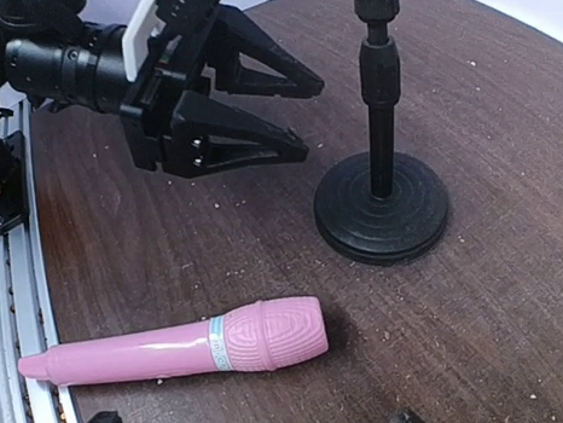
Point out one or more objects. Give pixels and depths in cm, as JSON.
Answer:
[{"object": "pink microphone", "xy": [180, 346], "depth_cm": 24.1}]

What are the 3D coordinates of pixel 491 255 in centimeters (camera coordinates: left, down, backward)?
(-16.1, 3.3, -28.6)

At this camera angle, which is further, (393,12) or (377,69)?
(377,69)

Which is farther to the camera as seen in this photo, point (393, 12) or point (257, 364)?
point (257, 364)

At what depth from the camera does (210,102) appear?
0.205 meters

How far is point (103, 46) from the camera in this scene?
0.688 feet

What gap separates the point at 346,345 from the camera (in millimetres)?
263

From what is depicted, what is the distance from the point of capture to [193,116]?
0.198m

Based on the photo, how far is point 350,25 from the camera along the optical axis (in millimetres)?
539

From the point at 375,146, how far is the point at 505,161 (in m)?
0.161

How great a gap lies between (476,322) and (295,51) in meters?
0.400

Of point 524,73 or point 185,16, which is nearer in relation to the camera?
point 185,16

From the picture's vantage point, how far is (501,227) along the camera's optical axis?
0.299 metres

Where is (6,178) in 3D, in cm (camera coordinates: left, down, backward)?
(33.2, -4.1, -41.8)

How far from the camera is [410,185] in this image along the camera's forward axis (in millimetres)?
316

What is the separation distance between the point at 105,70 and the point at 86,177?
23.9cm

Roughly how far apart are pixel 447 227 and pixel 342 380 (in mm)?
145

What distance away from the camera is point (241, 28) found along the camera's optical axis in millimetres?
229
